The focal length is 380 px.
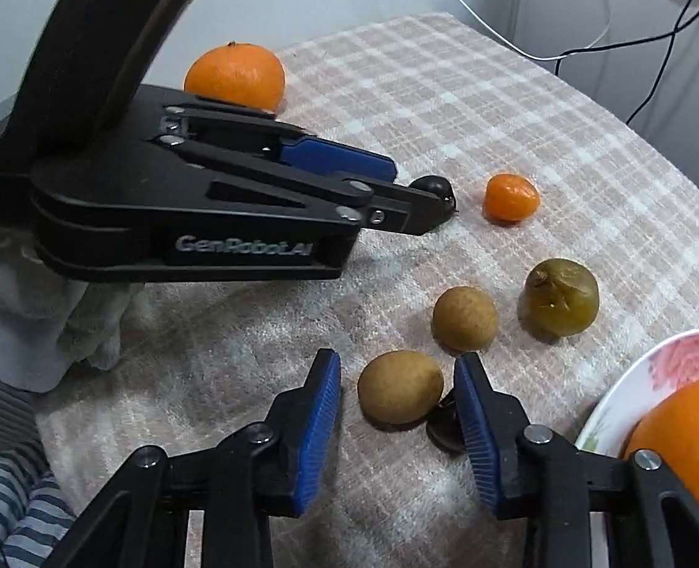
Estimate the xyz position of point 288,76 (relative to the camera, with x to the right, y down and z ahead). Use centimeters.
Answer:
(-5.4, -16.9, 27.8)

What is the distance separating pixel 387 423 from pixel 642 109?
0.46 m

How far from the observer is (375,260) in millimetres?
177

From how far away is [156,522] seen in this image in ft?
0.18

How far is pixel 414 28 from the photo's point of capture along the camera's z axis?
0.31 meters

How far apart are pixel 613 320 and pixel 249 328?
169mm

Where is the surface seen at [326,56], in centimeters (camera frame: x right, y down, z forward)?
(-2.5, -19.9, 29.1)

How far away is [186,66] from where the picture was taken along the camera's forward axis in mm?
285

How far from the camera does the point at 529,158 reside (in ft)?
0.68

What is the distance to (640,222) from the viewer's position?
0.574ft

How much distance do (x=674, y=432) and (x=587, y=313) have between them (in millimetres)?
63

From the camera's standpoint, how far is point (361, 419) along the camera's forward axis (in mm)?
139

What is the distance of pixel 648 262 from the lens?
16.1cm

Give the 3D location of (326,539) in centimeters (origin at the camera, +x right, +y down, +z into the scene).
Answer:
(-1.1, 9.3, 11.6)

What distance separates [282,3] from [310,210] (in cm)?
31.2

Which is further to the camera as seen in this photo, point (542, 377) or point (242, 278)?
point (542, 377)

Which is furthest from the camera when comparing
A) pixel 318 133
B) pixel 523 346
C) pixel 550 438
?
pixel 318 133

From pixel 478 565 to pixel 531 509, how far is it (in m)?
0.07

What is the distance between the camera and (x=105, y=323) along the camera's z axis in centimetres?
12.6

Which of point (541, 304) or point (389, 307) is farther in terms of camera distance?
point (389, 307)

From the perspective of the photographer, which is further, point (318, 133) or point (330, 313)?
point (318, 133)

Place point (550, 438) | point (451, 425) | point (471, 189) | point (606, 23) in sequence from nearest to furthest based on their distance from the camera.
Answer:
point (550, 438) → point (451, 425) → point (471, 189) → point (606, 23)

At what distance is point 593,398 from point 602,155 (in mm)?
168
